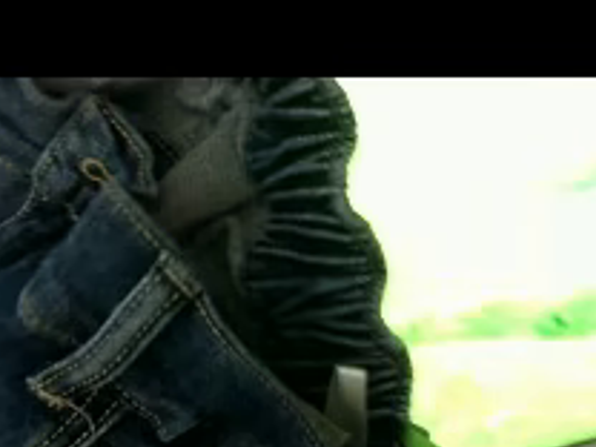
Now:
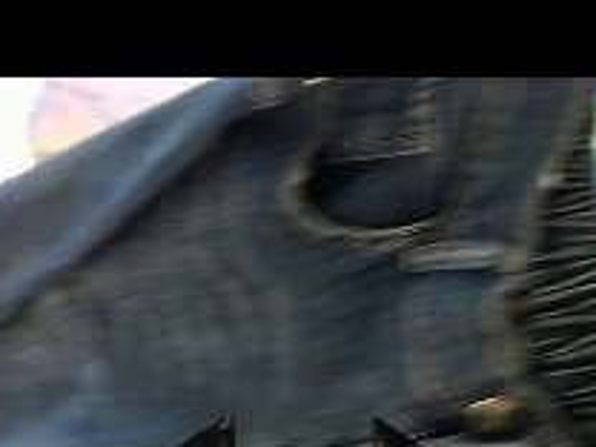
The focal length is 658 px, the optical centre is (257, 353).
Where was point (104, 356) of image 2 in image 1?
out of view
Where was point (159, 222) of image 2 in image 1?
out of view
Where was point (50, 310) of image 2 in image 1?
out of view
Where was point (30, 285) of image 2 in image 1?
out of view
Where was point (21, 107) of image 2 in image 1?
out of view
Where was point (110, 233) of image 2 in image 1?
out of view
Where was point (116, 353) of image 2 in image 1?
out of view
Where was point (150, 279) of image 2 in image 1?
out of view
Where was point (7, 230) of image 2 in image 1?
out of view
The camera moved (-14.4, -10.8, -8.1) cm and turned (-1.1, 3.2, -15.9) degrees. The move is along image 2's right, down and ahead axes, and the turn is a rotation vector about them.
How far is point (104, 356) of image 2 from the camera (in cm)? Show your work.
Match in image 1: out of view, so can't triangulate
Depth by eye ~ 38.9 cm
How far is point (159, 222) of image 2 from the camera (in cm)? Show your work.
Match in image 1: out of view, so can't triangulate
Depth by eye ~ 34.6 cm
